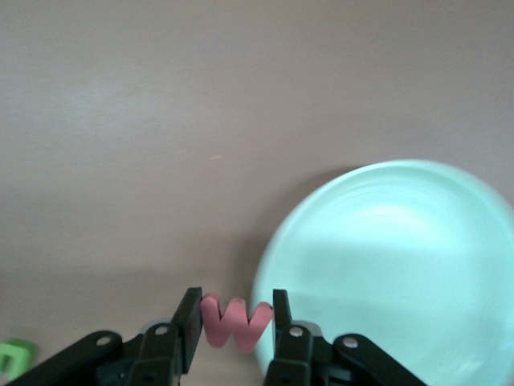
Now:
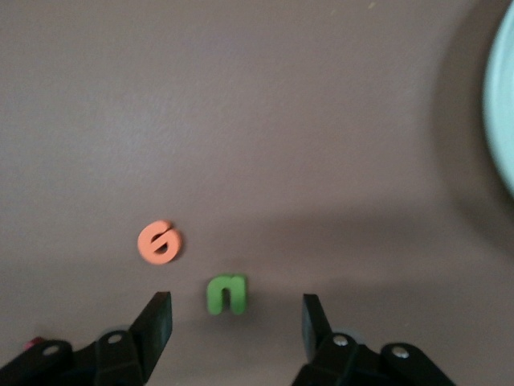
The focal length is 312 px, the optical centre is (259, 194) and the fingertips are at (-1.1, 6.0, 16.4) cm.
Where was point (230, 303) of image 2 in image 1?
[9, 369]
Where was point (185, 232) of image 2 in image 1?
out of view
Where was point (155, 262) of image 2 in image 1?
out of view
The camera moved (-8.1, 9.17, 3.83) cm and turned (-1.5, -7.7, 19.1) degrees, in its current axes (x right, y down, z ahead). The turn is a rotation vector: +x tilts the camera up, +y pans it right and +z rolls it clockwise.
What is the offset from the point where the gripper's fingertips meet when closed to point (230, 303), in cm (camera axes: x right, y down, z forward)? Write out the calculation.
Same point in image 1: (9, 369)
Lens distortion: small
With the camera's turn undone = (9, 369) rotated by (1.5, 7.7, -19.1) degrees = (135, 404)
Shift in y = 404 − 303 = 101 px
Pixels from centre = 404 − 194 = 210 px
Depth = (focal length × move down − pixels from centre × move ahead) ÷ shift = (312 × 9.17 − 210 × 3.83) ÷ 101 = (2861.04 − 804.3) ÷ 101 = 2056.74 ÷ 101 = 20.4 cm
Right of the camera = (x − centre x) × depth ÷ focal length = (230 − 259) × 20.4 ÷ 312 = -1.9 cm
Down from the camera = (y − centre y) × depth ÷ focal length = (303 − 194) × 20.4 ÷ 312 = 7.1 cm
Offset = (right, down, depth) − fingertips = (-1.9, 7.1, 20.4) − (-1.1, 6.0, 16.4) = (-0.8, 1.1, 4.0) cm
Between the fingers? no
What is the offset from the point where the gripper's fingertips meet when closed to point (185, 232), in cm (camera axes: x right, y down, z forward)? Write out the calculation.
Same point in image 1: out of view, so can't triangulate
Depth ≈ 19.9 cm
Right of the camera = (x − centre x) × depth ÷ focal length = (185 − 259) × 19.9 ÷ 312 = -4.7 cm
Down from the camera = (y − centre y) × depth ÷ focal length = (232 − 194) × 19.9 ÷ 312 = 2.4 cm
Offset = (right, down, depth) − fingertips = (-4.7, 2.4, 19.9) − (-1.1, 6.0, 16.4) = (-3.6, -3.6, 3.5) cm
Between the fingers? no
